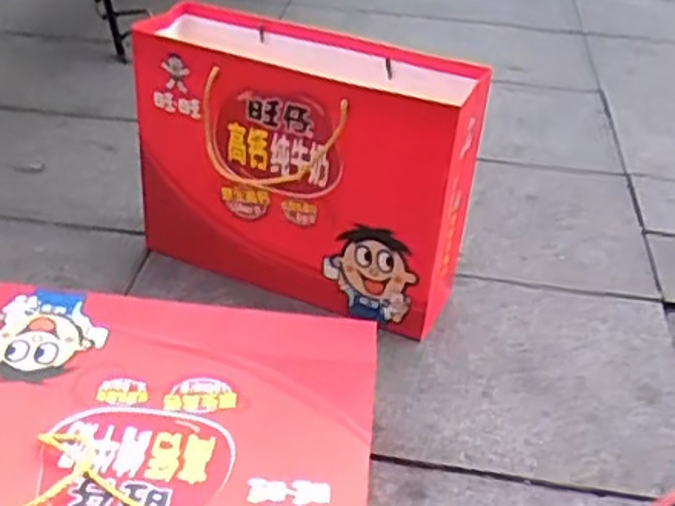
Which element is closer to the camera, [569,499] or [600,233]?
[569,499]

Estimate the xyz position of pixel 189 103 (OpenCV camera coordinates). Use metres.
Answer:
(-0.150, -0.151, 0.870)

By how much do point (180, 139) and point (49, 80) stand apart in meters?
0.658

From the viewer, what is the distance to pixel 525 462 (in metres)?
0.783

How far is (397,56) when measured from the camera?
86.0 centimetres

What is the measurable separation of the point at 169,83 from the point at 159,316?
9.95 inches

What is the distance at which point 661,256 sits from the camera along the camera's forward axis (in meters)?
1.066

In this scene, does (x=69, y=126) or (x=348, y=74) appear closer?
(x=348, y=74)

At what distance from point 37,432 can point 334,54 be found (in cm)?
48.2

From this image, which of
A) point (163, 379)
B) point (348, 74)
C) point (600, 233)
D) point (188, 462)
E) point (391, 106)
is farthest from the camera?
point (600, 233)

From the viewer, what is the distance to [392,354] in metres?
0.888

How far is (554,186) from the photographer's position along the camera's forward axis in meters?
1.176

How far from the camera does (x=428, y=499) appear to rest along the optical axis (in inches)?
29.19

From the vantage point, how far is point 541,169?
121.9 cm

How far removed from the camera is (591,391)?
0.859 meters

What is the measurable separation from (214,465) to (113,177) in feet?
1.995

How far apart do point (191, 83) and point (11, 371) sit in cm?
33.6

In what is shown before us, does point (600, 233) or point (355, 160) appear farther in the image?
point (600, 233)

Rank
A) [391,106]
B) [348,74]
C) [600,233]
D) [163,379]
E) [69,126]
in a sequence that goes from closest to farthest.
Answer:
1. [163,379]
2. [391,106]
3. [348,74]
4. [600,233]
5. [69,126]

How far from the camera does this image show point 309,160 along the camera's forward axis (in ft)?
2.771

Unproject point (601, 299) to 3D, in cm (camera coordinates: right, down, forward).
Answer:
(30.1, 5.3, 99.2)

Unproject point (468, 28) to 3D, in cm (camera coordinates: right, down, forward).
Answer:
(24.5, -42.3, 164.5)

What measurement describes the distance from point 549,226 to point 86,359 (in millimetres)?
626
